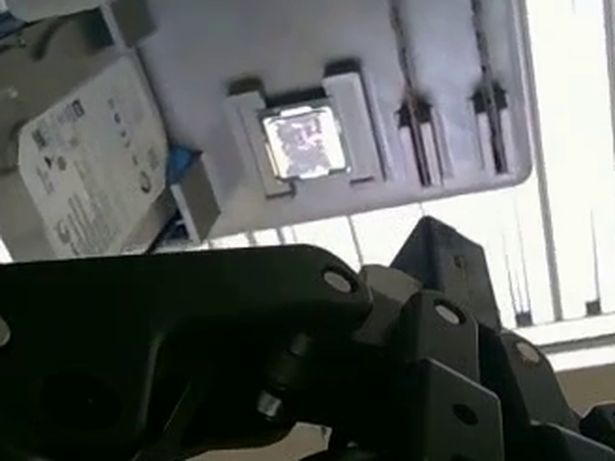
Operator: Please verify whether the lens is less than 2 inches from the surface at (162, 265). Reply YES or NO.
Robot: NO.
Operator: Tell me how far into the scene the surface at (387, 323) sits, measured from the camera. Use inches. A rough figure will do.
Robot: Somewhere near 5 inches.
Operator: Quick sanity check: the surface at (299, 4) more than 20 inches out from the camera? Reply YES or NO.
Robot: NO.
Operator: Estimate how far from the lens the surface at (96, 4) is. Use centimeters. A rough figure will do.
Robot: Somewhere near 22 centimeters.
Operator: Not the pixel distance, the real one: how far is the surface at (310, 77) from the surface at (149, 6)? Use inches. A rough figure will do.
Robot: It comes to 3 inches.
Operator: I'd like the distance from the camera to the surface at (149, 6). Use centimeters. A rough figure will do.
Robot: It's about 35 centimeters away.
